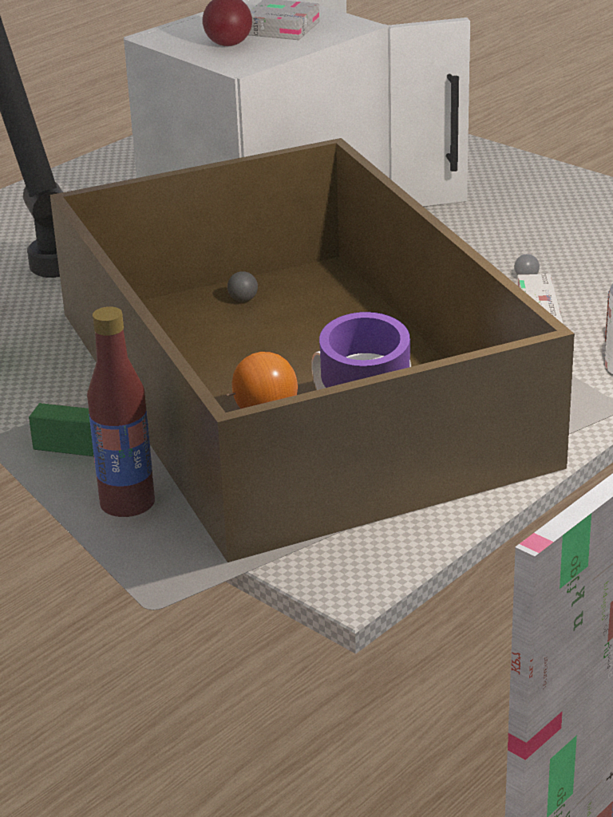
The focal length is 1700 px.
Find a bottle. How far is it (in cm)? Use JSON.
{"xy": [119, 423], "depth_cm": 175.6}
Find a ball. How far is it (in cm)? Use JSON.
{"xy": [527, 265], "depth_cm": 223.7}
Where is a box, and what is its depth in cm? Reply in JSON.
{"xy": [283, 18], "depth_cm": 227.9}
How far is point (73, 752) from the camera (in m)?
2.66
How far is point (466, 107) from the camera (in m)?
2.40
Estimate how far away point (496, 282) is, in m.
1.89
